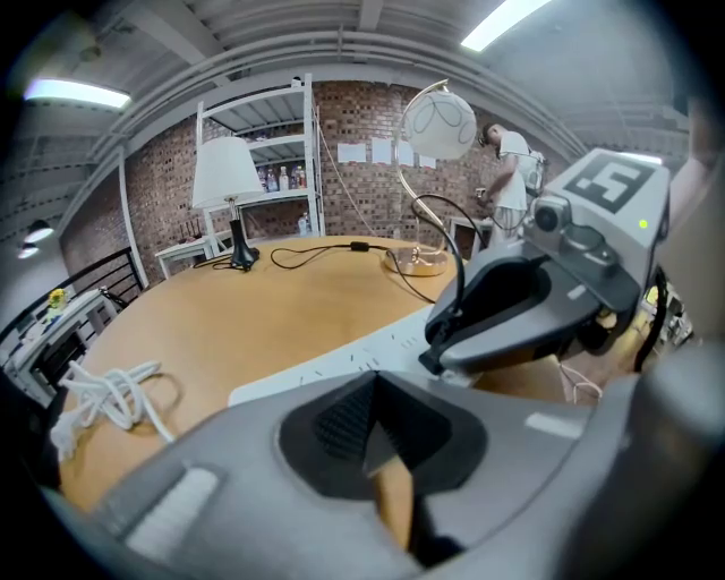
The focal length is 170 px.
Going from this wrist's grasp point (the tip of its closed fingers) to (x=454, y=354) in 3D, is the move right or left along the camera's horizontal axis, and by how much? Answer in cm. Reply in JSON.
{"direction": "right", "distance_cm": 4.0}

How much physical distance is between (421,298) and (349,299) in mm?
110

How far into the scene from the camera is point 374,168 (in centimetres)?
153.4

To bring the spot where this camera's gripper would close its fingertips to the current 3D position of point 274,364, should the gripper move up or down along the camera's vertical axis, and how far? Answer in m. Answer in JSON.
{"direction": "down", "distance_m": 0.021}

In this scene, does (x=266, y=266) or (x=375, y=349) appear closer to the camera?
(x=375, y=349)

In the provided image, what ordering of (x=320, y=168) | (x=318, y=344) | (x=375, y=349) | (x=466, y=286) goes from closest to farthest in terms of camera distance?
(x=466, y=286) → (x=375, y=349) → (x=318, y=344) → (x=320, y=168)

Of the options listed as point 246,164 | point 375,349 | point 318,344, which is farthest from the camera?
point 246,164

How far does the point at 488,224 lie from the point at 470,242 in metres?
0.587

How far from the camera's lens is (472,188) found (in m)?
1.772

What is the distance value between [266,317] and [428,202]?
206.5cm

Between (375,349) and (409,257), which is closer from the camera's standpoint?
(375,349)

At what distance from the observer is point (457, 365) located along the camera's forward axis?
8.1 cm

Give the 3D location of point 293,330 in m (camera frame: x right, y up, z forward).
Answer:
(-0.089, -0.051, 0.192)

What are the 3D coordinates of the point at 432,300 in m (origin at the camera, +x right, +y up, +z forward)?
(0.096, -0.019, 0.242)

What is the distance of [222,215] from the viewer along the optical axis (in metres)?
1.465

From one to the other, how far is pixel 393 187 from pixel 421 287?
1.747 meters

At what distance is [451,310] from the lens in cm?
10.4

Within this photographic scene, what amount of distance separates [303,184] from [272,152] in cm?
43.0

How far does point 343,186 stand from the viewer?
1.575 m

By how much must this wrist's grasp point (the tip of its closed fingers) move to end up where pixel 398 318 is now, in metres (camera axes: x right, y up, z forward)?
(0.031, 0.014, 0.100)

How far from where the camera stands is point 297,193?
3.494 ft

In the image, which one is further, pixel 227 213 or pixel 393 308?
pixel 227 213

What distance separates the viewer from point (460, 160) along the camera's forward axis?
5.215 feet

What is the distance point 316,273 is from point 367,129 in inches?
72.48

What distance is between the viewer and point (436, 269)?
0.330 metres

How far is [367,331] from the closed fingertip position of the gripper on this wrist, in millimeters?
80

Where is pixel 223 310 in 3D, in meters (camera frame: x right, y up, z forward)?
(-0.232, -0.037, 0.225)
